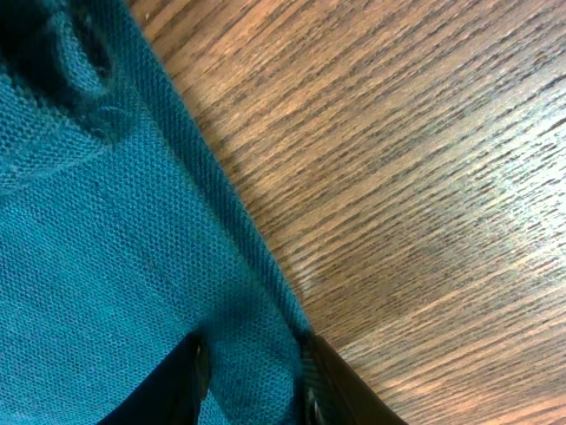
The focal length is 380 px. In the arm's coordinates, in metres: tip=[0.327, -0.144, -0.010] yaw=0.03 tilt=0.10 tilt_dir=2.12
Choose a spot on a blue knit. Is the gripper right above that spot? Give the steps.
Blue knit: pixel (73, 247)
Going straight down, the gripper lands at: (253, 351)
Offset right in the picture: about -0.043 m
Offset up in the picture: about 0.026 m
Picture right, in the arm's axes = (cos(yaw), sin(yaw)) = (cos(0.03), sin(0.03)) = (1.000, 0.030)
Picture up, in the arm's axes = (-sin(yaw), cos(yaw)) = (-0.030, 1.000)
Move = offset right * picture right + offset up * picture up = -0.043 * (1.000, 0.030) + 0.026 * (-0.030, 1.000) = (-0.044, 0.025) m
Goal = tip + move = (0.327, -0.144) + (-0.044, 0.025) = (0.283, -0.119) m
Distance to move = sqrt((-0.044)^2 + 0.025^2) = 0.051 m
Lined up (within 0.02 m)? 0.051 >= 0.02, so no
